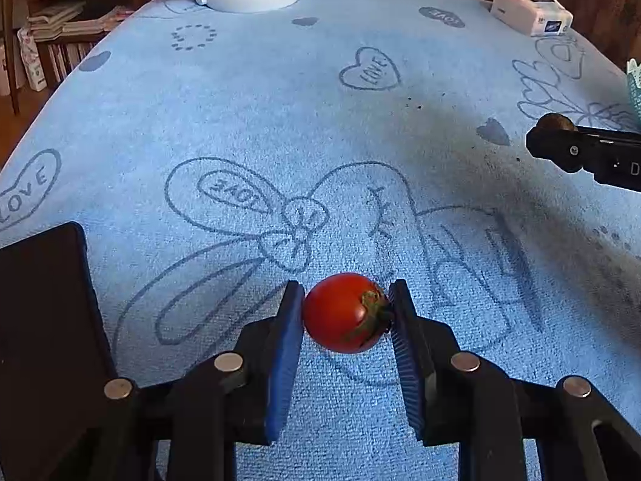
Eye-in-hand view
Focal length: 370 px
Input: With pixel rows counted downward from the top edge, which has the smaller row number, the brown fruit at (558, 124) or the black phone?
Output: the brown fruit
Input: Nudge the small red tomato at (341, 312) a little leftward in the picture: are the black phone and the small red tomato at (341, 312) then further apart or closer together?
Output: closer together
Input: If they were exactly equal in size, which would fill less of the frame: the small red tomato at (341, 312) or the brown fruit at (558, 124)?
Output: the brown fruit
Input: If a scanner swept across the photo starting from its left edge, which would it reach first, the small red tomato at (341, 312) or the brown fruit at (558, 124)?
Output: the small red tomato
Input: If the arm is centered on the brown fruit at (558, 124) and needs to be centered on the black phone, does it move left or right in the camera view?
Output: left
